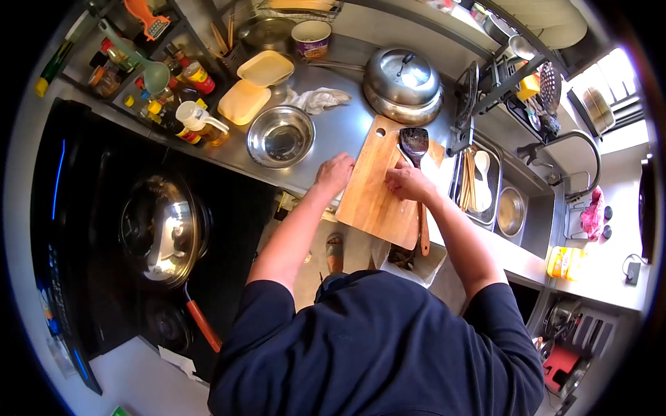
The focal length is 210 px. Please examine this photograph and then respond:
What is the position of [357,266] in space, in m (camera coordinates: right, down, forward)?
(0.167, 0.341, 1.271)

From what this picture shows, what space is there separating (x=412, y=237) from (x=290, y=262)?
36.3 centimetres

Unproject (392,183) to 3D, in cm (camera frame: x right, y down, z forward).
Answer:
(17.0, -7.3, 56.2)

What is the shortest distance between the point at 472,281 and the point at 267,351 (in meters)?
0.360

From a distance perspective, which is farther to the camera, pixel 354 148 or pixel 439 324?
pixel 354 148

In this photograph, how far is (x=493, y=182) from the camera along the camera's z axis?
631 mm

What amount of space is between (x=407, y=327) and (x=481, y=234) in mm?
531

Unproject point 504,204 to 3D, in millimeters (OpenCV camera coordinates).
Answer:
(864, -29, 790)

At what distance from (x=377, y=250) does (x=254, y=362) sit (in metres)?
0.595

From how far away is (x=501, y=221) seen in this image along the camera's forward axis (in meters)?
0.795

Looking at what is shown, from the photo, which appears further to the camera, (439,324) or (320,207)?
(320,207)

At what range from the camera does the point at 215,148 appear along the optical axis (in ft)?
2.147

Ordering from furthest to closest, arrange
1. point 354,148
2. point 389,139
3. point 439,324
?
point 354,148 → point 389,139 → point 439,324

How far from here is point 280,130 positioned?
61.1 centimetres

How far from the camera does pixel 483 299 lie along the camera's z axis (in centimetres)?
25.8

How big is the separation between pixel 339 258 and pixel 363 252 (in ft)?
0.519

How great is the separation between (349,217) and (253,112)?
42.6cm

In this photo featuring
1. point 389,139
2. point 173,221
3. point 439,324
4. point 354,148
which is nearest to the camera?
point 439,324

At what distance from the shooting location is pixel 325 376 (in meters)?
0.175

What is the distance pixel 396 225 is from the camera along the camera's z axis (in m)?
0.581

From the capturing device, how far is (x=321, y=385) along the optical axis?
0.165m

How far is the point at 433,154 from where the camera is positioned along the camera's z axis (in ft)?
1.948
